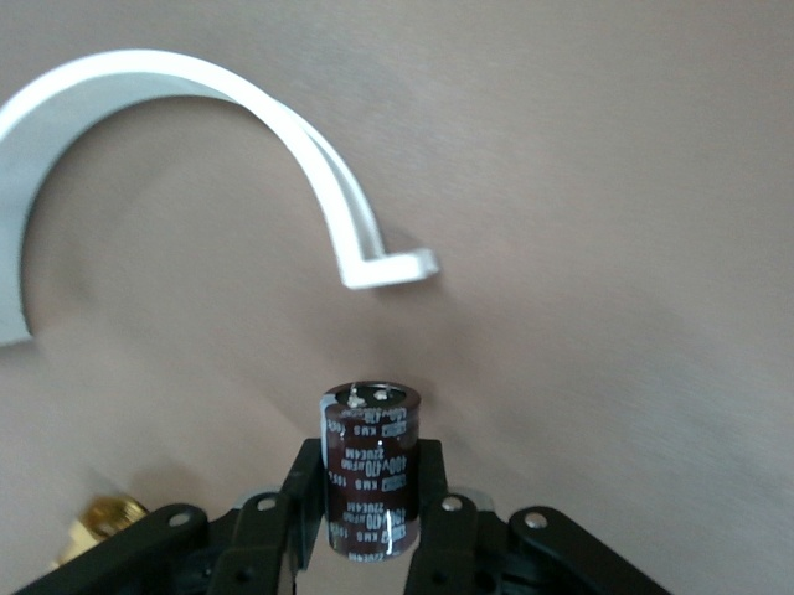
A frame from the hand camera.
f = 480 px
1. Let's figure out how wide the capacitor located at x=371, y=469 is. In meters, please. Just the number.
0.027
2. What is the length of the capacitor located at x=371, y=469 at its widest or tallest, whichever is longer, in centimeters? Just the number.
5.2
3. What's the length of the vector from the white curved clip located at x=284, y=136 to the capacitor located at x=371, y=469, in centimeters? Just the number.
10.4
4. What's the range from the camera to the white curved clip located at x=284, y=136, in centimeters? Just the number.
15.1
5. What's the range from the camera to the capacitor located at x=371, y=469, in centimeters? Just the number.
13.4
